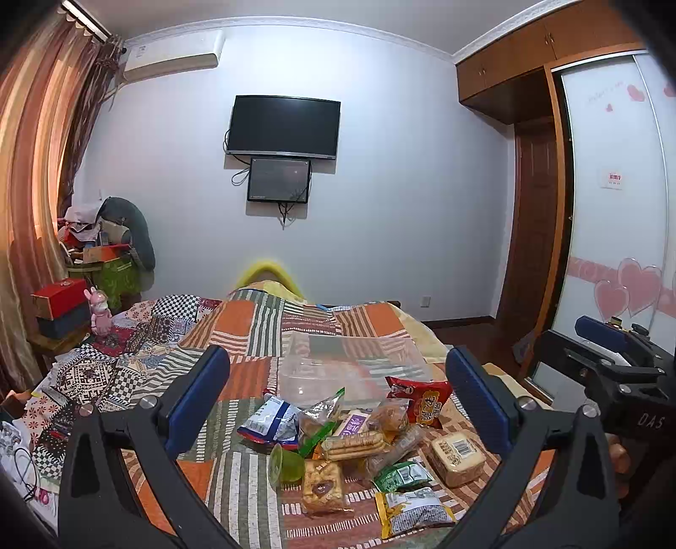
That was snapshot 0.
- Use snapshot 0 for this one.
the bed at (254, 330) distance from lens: 792 millimetres.
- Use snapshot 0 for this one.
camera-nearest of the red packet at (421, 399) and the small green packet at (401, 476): The small green packet.
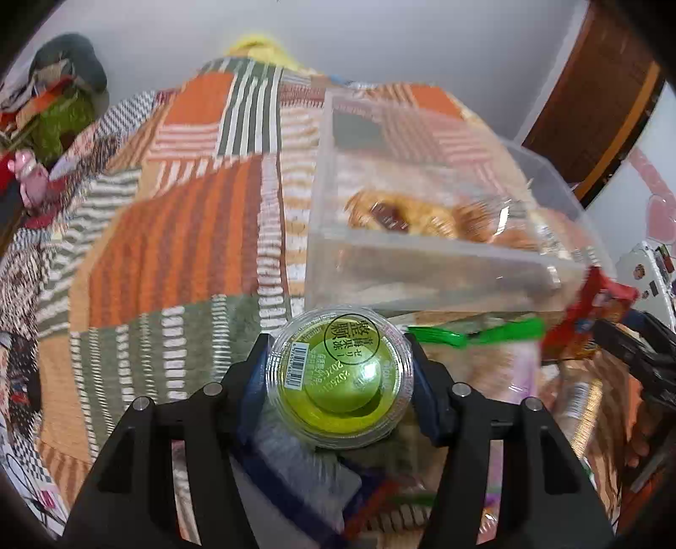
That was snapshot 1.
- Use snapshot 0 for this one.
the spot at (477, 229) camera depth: 2039 millimetres.
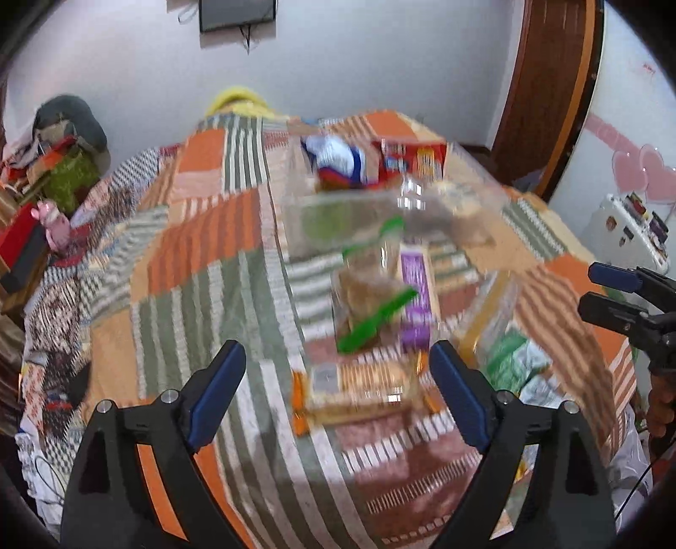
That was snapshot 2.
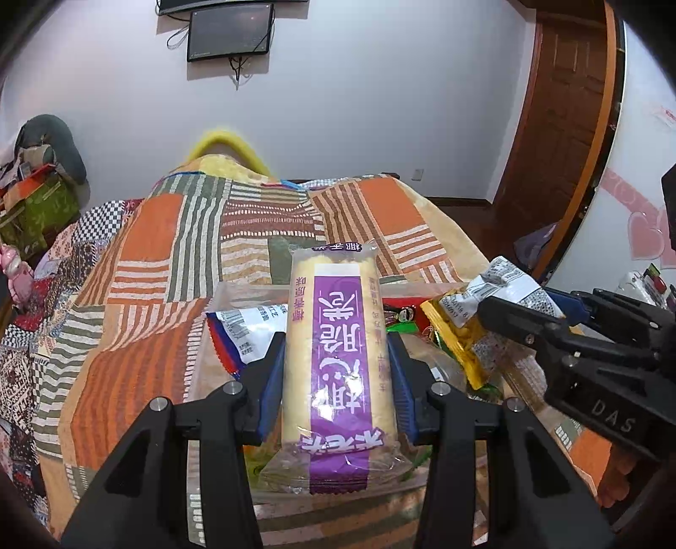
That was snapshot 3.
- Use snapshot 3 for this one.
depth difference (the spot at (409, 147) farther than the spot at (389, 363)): 1401 millimetres.
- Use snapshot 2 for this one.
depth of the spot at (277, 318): 231 millimetres.
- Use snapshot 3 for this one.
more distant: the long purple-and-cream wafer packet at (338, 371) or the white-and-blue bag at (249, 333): The white-and-blue bag.
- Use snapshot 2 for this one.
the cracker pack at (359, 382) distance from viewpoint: 168 millimetres.
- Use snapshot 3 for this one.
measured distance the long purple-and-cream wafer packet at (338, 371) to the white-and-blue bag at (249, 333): 73 millimetres.
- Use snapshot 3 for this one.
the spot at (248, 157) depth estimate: 1225 millimetres.
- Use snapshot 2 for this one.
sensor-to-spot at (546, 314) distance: 215 millimetres.
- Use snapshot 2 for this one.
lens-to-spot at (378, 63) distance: 1218 millimetres.
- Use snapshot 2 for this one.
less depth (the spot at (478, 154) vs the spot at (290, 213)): The spot at (290, 213).
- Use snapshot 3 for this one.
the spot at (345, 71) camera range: 1066 millimetres.
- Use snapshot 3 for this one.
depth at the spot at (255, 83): 983 millimetres.
